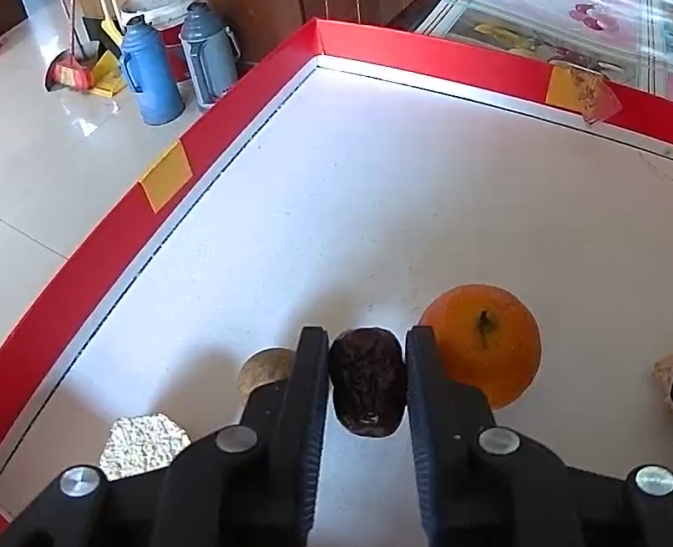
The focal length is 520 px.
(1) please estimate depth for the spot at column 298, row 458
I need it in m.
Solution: It's roughly 0.080 m from the lens.
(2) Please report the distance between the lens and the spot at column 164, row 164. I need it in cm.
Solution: 17.8 cm, roughly.
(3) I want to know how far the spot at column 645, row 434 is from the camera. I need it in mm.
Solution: 130 mm or so.
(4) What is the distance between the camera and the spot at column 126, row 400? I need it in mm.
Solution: Estimated at 148 mm.
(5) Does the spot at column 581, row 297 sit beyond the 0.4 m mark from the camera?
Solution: no
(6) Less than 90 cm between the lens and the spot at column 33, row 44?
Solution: no
